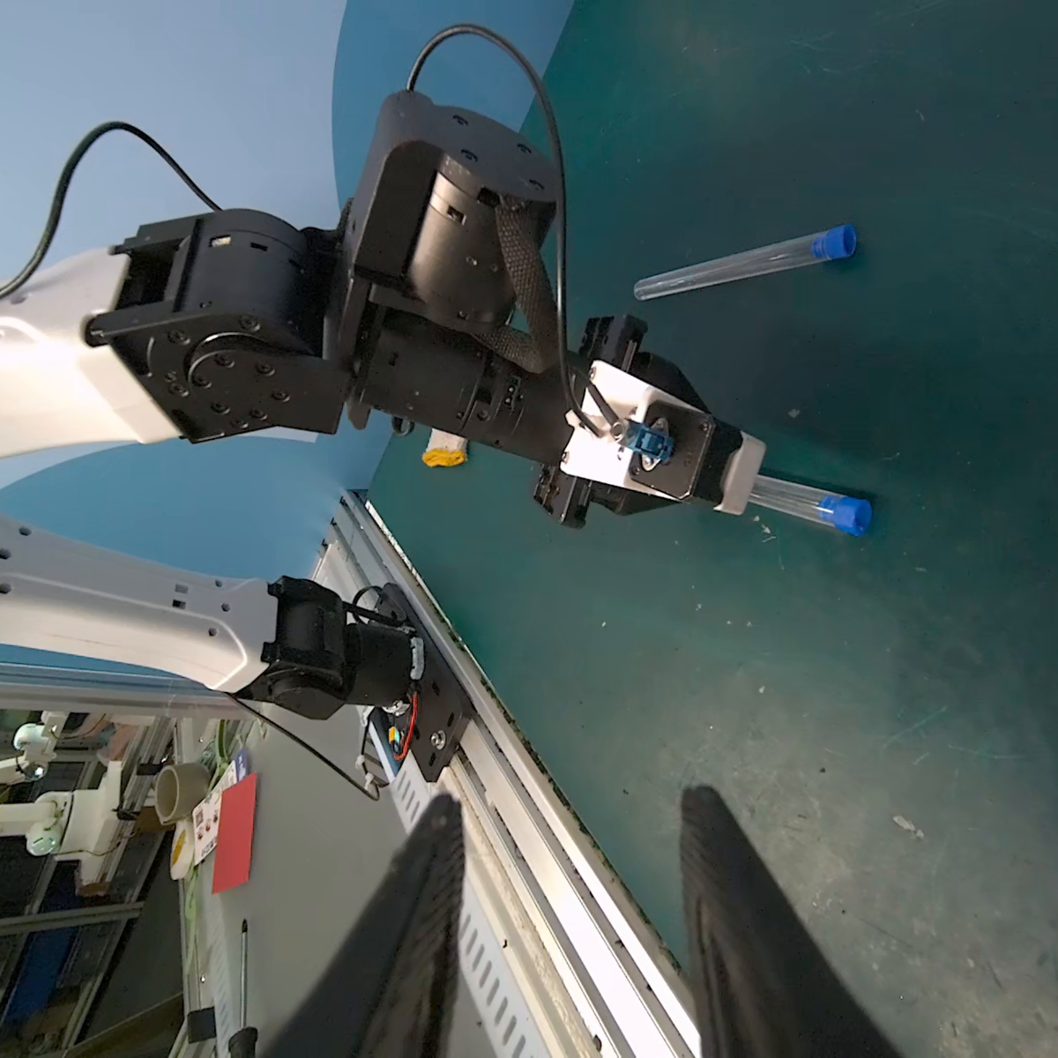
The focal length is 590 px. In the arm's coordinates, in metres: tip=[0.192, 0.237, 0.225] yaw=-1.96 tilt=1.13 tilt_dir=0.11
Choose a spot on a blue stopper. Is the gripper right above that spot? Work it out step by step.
Blue stopper: at (849, 512)
Going straight down, the gripper lands at: (959, 822)
Gap right in the picture ≈ -0.011 m
Gap up in the picture ≈ 0.122 m
Picture right, in the arm's axes = (cos(yaw), sin(yaw)) = (cos(-1.96), sin(-1.96)) = (-0.379, -0.925)
Picture up, in the arm's axes = (-sin(yaw), cos(yaw)) = (0.925, -0.379)
Move = gap right × picture right + gap up × picture up = -0.011 × (-0.379, -0.925) + 0.122 × (0.925, -0.379) = (0.117, -0.036) m
Goal = tip + move = (0.192, 0.237) + (0.117, -0.036) = (0.309, 0.201) m
Distance to move = √(0.117² + (-0.036)²) = 0.122 m
Lined up (within 0.02 m)? 0.122 ≥ 0.02, so no
